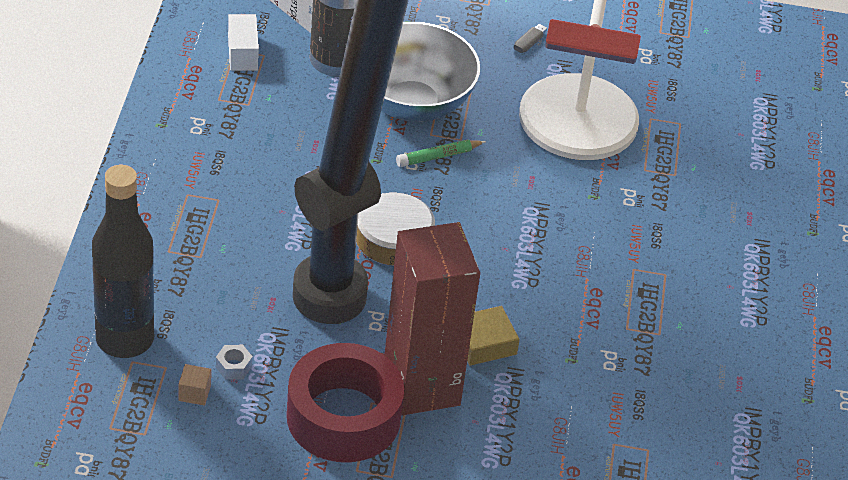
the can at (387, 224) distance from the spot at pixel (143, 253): 1.0 ft.
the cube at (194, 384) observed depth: 6.9 ft.
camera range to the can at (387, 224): 7.5 ft.
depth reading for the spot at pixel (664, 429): 7.1 ft.
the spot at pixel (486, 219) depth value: 7.7 ft.
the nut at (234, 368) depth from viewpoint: 7.0 ft.
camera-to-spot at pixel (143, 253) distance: 6.8 ft.
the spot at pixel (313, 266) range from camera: 7.2 ft.
